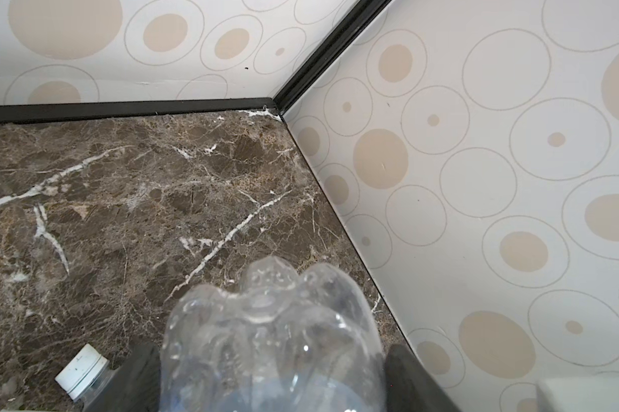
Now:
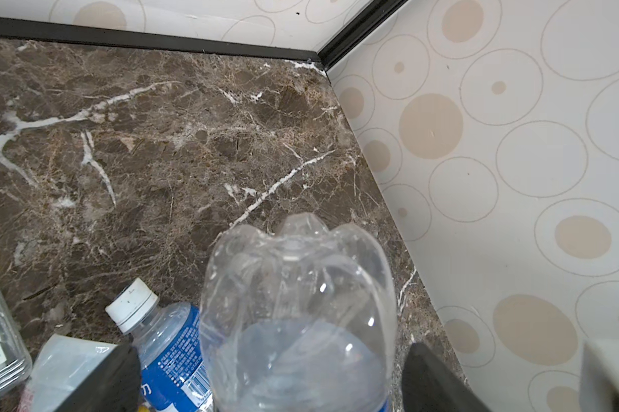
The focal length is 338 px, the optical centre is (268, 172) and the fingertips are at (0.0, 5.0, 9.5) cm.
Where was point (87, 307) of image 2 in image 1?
[40, 377]
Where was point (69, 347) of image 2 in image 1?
out of view
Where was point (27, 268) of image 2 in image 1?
out of view
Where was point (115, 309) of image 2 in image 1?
[63, 377]
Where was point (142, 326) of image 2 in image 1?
[92, 390]
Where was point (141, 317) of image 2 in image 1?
[90, 382]
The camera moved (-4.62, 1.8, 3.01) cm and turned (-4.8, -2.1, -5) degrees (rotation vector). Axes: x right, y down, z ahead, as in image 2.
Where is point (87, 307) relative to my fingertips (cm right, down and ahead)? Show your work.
Same point in image 1: (40, 377)
Lens distortion: small
With the camera's turn undone = (40, 377) rotated by (4.8, 2.1, 5) degrees = (52, 317)
Parallax in x = 52 - 87 = -35 px
Pixels from centre = 52 - 268 = -216 px
Depth = (focal length * move right - pixels from centre * move ahead) / parallax = (338 * (-4.62) - (-216) * 3.01) / (-35) = (-1561.56 - (-650.16)) / (-35) = -911.4 / (-35) = 26.0 cm
Right of the camera: about -13.9 cm
Down from the camera: about 9.7 cm
From the fingertips = (right, down, depth) - fingertips = (-13.9, 9.7, 26.0) - (0.0, 5.0, 9.5) = (-13.9, 4.7, 16.5) cm
If I closed now, would that point be between the fingertips? no
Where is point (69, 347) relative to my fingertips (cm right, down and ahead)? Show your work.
Same point in image 1: out of view, so can't triangulate
Depth by eye: about 20.2 cm
Right of the camera: about -11.9 cm
Down from the camera: about 9.8 cm
From the fingertips = (right, down, depth) - fingertips = (-11.9, 9.8, 20.2) - (0.0, 5.0, 9.5) = (-11.9, 4.8, 10.7) cm
If I closed now, would that point be between the fingertips? no
